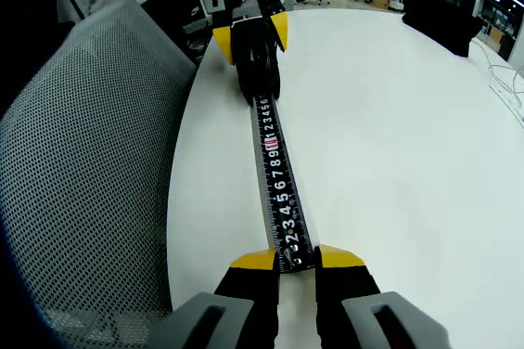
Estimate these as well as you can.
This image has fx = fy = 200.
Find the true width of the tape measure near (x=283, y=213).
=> 26 mm or so.
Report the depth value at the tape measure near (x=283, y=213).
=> About 132 mm from the camera.
